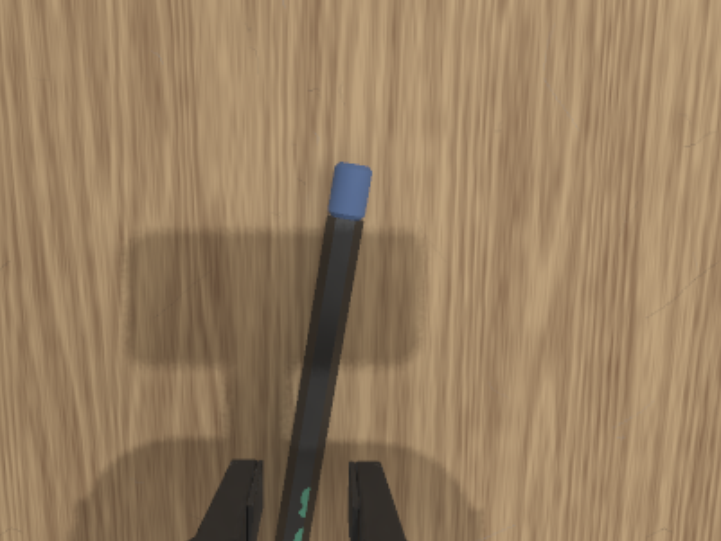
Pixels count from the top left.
viewer distance to the pencil at [320, 367]	124 mm
viewer distance to pixel [151, 123]	120 mm
viewer distance to pixel [35, 218]	123 mm
viewer distance to pixel [536, 81]	122 mm
viewer distance to pixel [509, 180]	126 mm
viewer distance to pixel [709, 47]	122 mm
pixel [198, 511] observed depth	138 mm
